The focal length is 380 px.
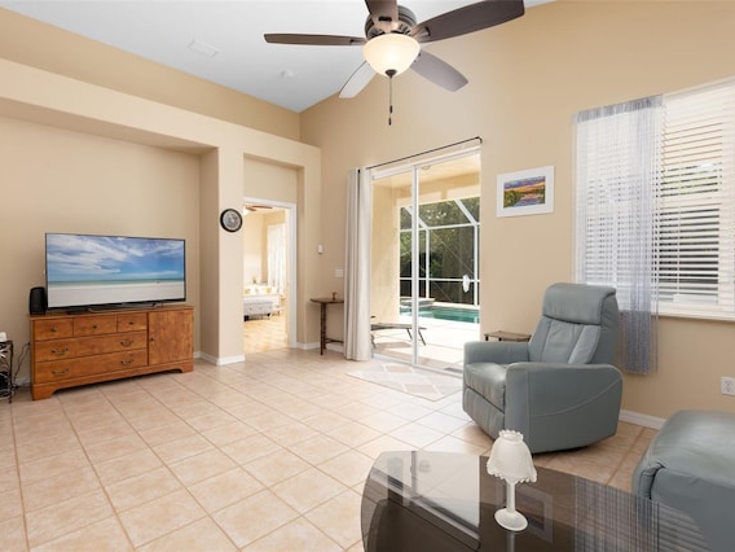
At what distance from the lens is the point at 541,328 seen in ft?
10.3

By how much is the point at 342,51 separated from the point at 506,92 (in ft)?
6.52

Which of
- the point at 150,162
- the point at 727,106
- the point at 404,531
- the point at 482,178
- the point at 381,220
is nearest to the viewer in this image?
the point at 404,531

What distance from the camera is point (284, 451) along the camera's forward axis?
2524 millimetres

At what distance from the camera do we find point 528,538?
4.19 ft

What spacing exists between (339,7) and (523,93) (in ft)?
6.31

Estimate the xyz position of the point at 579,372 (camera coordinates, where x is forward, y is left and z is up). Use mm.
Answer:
(2468, -1346, -615)

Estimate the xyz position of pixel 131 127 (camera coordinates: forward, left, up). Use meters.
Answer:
(3.97, 2.49, 1.56)

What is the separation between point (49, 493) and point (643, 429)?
3.92 metres

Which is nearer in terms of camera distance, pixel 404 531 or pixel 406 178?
pixel 404 531

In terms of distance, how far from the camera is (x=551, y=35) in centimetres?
345

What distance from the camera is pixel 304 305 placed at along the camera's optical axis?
224 inches

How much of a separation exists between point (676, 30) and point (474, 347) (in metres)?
2.75

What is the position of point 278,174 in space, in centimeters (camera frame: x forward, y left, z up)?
(558, 130, 149)

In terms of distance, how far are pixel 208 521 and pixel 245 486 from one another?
1.00ft

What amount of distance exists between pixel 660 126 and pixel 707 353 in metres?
1.69

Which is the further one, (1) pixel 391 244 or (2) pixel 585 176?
(1) pixel 391 244

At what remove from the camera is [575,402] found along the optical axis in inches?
96.9

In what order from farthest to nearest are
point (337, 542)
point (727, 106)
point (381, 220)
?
point (381, 220), point (727, 106), point (337, 542)

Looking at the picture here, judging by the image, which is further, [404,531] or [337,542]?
[337,542]

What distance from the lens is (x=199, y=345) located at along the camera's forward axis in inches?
201

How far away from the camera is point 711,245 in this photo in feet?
9.10

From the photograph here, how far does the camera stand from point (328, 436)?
9.08 feet
